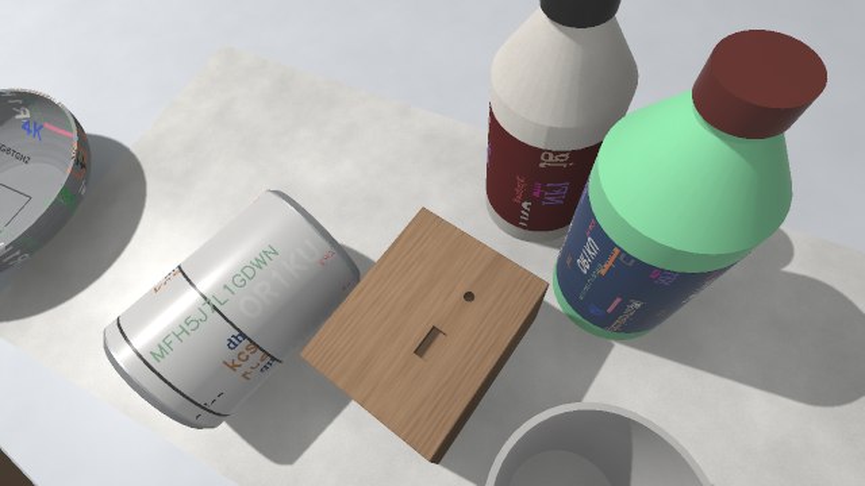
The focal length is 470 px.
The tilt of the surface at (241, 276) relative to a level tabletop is 15 deg.
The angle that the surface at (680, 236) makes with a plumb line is 32 deg.
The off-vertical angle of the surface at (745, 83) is 90 deg.
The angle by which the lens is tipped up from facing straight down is 26 deg.
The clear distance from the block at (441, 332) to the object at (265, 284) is 1.0 centimeters.
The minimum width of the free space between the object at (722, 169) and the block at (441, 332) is 1.6 centimeters.
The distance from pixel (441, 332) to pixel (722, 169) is 13.3 centimeters.
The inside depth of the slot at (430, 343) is 0.5 centimeters.
